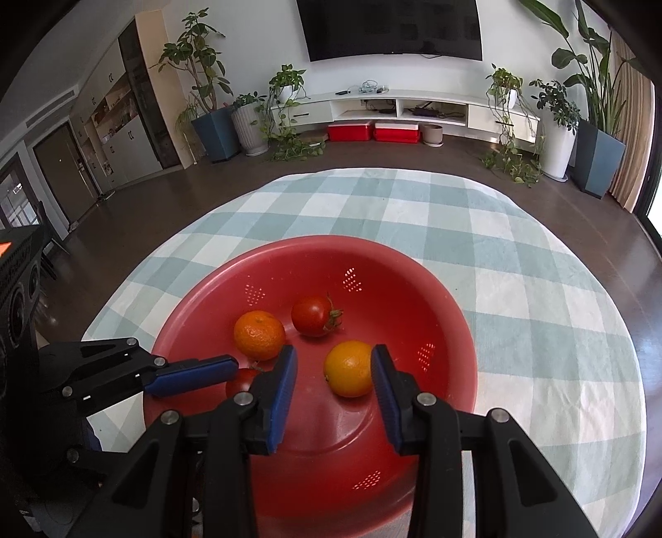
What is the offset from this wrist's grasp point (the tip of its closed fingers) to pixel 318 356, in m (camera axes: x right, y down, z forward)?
(-0.012, 0.015, 0.057)

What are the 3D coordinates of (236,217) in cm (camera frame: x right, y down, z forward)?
(-13.9, -10.1, 34.0)

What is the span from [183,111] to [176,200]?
48.44 inches

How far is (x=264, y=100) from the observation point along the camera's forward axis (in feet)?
5.537

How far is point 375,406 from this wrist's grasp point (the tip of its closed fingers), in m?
0.056

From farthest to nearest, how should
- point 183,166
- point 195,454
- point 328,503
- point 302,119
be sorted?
point 183,166, point 302,119, point 328,503, point 195,454

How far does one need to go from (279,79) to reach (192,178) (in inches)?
49.37

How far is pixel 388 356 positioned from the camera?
0.345 ft

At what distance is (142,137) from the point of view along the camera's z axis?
2.133m

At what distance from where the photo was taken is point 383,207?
301mm

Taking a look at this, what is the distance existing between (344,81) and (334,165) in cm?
85.1

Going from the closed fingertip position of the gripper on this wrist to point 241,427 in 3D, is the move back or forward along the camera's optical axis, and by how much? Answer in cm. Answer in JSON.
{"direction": "back", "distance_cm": 6.2}

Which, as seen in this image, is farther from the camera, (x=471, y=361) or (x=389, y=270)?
(x=389, y=270)

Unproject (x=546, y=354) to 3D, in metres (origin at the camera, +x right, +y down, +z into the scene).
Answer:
(0.173, 0.054, 0.146)

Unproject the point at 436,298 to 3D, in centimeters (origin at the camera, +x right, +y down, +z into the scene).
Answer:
(6.0, 0.6, 13.7)

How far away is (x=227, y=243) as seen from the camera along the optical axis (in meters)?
0.302

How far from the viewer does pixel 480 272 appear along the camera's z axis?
0.693 ft

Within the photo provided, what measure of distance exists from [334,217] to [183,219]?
1.624 meters

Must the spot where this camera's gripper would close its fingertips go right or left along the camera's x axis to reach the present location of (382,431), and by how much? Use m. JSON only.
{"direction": "right", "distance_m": 0.030}

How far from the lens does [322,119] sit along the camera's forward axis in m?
1.617

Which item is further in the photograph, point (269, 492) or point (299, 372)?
point (299, 372)

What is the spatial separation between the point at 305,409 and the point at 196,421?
0.335ft

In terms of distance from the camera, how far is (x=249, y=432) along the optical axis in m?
0.067

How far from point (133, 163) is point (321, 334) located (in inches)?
164.11

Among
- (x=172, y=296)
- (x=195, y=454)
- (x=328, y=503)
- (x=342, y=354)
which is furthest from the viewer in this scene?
(x=172, y=296)

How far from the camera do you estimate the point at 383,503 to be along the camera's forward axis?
72mm

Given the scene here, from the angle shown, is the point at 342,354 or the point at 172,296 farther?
the point at 172,296
